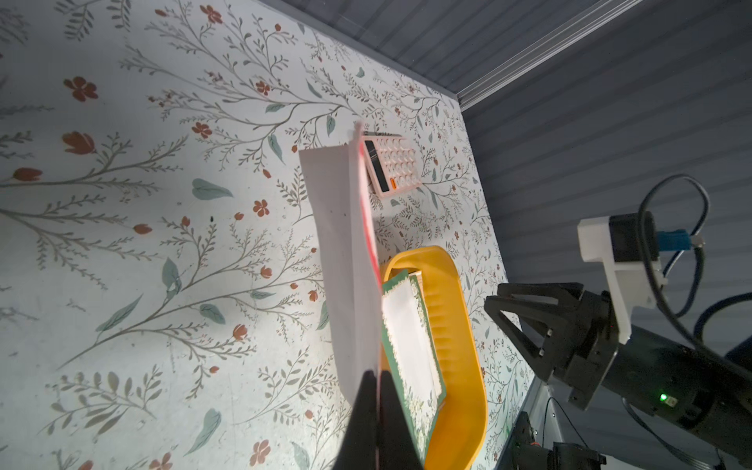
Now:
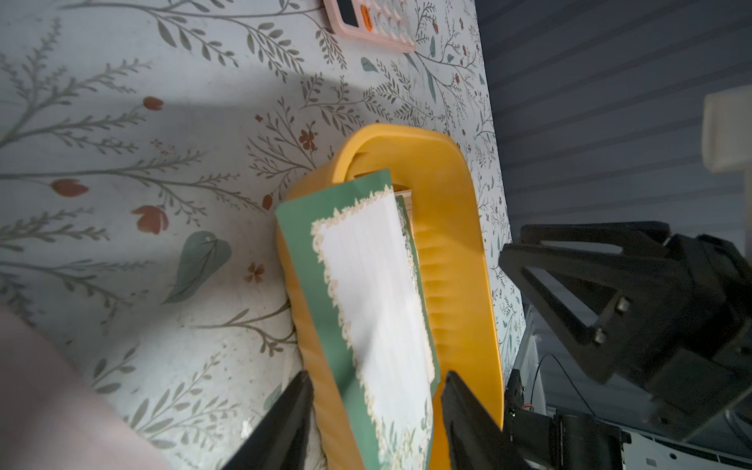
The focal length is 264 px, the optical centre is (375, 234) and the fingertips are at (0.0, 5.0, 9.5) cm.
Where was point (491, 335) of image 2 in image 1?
[474, 359]
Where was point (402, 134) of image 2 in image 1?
[415, 252]
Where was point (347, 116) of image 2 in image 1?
[384, 234]
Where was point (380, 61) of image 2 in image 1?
[401, 198]
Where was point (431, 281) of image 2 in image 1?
[437, 327]
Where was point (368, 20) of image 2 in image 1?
[394, 184]
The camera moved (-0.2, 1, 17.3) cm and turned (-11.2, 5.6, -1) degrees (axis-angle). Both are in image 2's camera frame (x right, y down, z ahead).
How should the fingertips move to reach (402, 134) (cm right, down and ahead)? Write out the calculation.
In image 1: (415, 252)
Lens distortion: small, but non-square pixels can throw off triangulation
Estimated depth ≈ 13.9 cm
Right of the camera ≈ 1.4 cm
Down from the camera ≈ -5.0 cm
Offset = (right, down, depth) − fingertips = (1.4, -5.0, 13.9) − (0.0, 5.0, 9.5) = (1.4, -10.0, 4.4) cm
Would closing now pinch that exact spot? no
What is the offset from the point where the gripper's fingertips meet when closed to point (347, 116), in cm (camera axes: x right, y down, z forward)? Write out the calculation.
In image 1: (384, 234)
Lens distortion: small, but non-square pixels can throw off triangulation
Estimated depth ≈ 20.3 cm
Right of the camera ≈ -2.1 cm
Down from the camera ≈ -8.5 cm
Offset = (right, down, depth) − fingertips = (-2.1, -8.5, 20.3) − (0.0, 5.0, 9.5) = (-2.1, -13.5, 10.8) cm
Would closing now pinch that exact spot? no
